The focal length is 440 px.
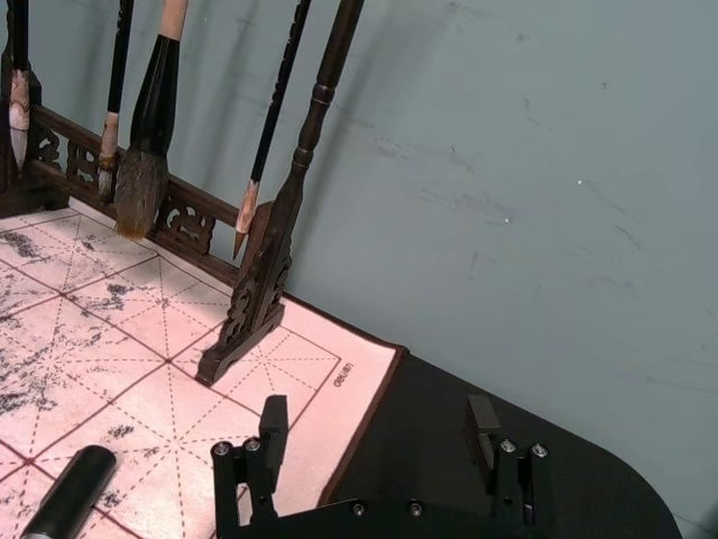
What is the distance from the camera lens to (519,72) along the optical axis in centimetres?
33.6

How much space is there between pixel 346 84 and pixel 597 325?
29.8 centimetres

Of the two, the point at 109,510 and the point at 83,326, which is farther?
the point at 83,326

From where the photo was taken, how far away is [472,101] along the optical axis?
351mm

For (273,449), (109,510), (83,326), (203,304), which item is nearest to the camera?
(273,449)

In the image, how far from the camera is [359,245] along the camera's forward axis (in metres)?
0.41

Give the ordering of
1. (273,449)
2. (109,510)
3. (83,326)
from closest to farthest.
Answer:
(273,449), (109,510), (83,326)

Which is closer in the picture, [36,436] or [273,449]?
[273,449]

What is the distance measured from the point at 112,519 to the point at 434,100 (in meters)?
0.35

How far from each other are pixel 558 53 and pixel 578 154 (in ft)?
0.25

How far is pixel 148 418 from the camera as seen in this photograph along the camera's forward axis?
266 millimetres

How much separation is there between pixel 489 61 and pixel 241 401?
312 mm

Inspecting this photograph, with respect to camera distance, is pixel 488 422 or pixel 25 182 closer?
pixel 488 422

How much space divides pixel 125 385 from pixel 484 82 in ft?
1.11

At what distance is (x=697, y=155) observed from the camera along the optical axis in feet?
1.06

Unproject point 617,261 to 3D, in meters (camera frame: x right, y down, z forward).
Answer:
(0.214, -0.007, 0.359)

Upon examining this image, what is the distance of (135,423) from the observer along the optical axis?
260 mm

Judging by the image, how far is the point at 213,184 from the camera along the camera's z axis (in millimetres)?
437

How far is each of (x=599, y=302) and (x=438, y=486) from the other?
0.21 metres

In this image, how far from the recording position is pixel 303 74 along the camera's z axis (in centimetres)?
37.9

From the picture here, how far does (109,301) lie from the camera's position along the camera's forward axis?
1.113ft

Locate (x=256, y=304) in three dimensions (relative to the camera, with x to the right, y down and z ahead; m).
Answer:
(-0.073, 0.026, 0.321)

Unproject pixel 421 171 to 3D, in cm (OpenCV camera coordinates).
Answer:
(5.6, -8.4, 38.0)
